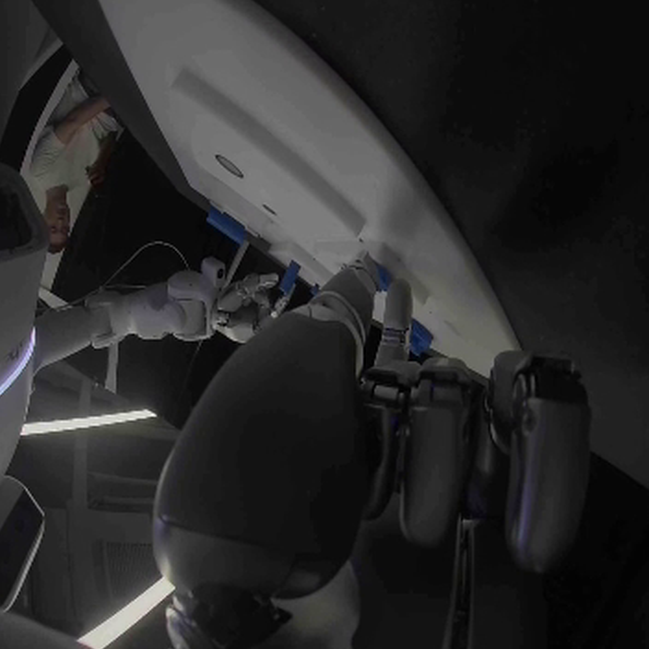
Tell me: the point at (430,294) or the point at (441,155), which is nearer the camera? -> point at (441,155)
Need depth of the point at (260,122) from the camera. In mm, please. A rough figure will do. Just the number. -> 95
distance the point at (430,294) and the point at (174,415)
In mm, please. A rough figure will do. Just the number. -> 1472
